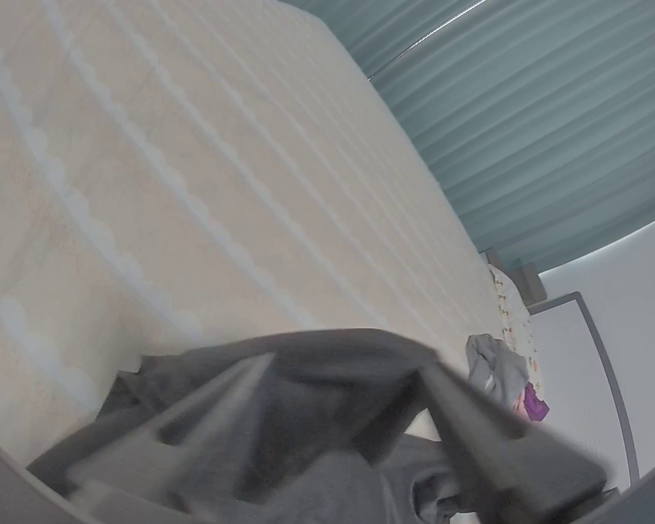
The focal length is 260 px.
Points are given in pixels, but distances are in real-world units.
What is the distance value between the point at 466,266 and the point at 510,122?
88.4cm

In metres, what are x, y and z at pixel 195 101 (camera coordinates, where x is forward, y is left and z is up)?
(0.235, 0.146, 0.169)

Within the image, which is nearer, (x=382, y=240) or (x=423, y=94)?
(x=382, y=240)

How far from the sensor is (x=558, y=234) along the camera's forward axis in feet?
4.374

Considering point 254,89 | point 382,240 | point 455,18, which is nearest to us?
point 254,89

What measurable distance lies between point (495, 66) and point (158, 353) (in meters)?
1.582

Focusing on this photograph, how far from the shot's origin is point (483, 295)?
3.036ft

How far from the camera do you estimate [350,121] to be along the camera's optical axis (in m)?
0.554

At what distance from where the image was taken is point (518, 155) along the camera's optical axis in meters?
1.152

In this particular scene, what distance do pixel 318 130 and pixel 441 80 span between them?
1128mm

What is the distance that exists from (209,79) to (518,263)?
200.1 cm

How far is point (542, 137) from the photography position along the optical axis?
1.040m

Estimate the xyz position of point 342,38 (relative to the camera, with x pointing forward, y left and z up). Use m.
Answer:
(1.088, -0.065, 1.179)

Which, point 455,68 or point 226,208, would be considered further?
point 455,68

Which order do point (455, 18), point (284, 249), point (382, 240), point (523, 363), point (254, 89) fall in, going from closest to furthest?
point (284, 249), point (254, 89), point (382, 240), point (523, 363), point (455, 18)

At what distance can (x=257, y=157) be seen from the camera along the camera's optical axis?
0.282 m

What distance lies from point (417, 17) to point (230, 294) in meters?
1.492

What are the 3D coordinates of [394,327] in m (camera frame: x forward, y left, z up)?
(0.368, -0.095, -0.095)

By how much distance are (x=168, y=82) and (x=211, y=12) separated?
244 millimetres

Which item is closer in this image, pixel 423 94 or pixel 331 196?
pixel 331 196

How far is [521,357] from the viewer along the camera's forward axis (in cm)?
51.9

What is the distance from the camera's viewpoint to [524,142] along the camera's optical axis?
1.094m

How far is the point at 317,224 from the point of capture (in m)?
0.323
